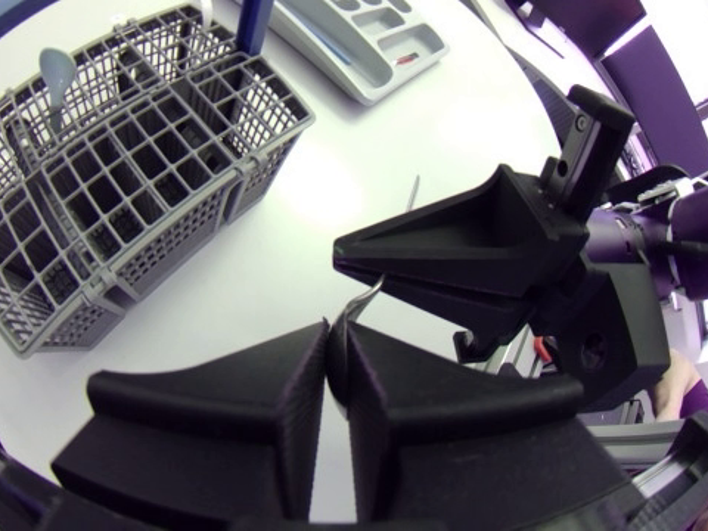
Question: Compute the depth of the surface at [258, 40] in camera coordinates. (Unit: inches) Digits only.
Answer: 6.7

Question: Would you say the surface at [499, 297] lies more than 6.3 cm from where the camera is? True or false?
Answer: true

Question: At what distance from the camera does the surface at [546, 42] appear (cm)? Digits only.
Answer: 98.9

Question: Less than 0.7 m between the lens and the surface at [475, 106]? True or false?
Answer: true

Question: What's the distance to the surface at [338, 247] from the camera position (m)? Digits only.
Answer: 0.126

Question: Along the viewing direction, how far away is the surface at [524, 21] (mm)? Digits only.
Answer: 936

